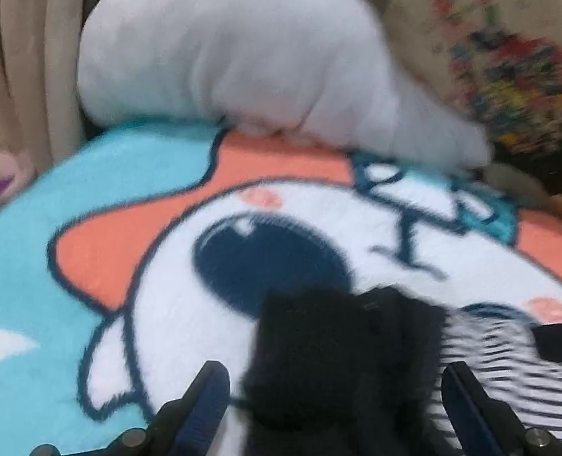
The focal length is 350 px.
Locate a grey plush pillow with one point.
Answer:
[248,44]

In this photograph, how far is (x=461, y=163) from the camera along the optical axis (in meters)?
0.299

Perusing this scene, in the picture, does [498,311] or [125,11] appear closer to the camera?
[498,311]

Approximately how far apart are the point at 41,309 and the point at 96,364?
0.062 metres

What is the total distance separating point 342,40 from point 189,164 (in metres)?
0.167

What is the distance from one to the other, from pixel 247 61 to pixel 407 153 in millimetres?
166

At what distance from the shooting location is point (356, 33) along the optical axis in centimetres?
24.8

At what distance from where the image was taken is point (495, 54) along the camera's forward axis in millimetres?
207

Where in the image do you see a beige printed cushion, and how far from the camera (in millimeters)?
(555, 38), 164 millimeters

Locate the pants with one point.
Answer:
(555,373)

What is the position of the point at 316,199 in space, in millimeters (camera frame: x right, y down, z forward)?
(28, -23, 274)

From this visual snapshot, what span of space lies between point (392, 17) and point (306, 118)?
0.426 feet

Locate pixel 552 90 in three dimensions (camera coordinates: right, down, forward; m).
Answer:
(0.199, -0.116, 0.191)

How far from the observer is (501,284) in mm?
212

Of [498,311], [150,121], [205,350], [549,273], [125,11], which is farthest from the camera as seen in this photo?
[150,121]

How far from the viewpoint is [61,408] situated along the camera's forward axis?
0.137m

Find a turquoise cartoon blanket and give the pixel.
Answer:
(26, 254)

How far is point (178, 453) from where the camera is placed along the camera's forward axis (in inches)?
2.76

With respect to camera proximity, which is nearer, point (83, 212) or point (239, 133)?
point (83, 212)

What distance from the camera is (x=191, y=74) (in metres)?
0.289

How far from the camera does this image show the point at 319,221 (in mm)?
253
